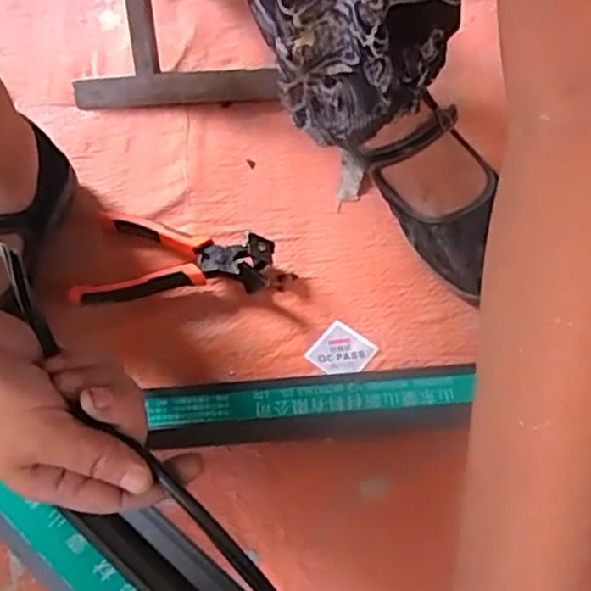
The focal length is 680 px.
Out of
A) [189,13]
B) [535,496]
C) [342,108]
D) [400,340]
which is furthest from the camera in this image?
[189,13]

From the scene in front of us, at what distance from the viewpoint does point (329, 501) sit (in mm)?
463

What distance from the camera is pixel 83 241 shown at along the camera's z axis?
2.064 feet

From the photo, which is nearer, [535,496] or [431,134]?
[535,496]

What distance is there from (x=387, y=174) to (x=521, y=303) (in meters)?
0.303

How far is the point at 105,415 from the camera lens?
319 millimetres

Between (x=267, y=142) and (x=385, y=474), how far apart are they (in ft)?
1.140

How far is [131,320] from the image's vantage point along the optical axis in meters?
0.549

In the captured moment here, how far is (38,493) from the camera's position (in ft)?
1.047

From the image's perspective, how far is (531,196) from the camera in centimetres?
28.2

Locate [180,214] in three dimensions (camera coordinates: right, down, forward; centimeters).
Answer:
(-10.5, -7.2, 62.2)

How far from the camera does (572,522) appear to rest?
0.858ft

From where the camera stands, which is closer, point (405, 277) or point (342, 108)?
point (342, 108)

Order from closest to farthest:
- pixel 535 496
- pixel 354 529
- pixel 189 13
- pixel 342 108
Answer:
1. pixel 535 496
2. pixel 342 108
3. pixel 354 529
4. pixel 189 13

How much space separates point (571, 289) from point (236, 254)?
0.335 m

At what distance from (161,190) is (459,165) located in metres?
0.269

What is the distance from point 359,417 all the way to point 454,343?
0.096 metres

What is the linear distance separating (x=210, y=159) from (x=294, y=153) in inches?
3.15

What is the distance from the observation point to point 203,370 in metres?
0.530

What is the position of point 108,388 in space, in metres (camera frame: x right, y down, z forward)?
(-0.091, 0.046, 0.325)

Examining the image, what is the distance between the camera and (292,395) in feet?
1.445

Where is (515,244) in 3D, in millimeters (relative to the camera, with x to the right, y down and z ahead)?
(93, -21, 291)

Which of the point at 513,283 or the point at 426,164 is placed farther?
the point at 426,164
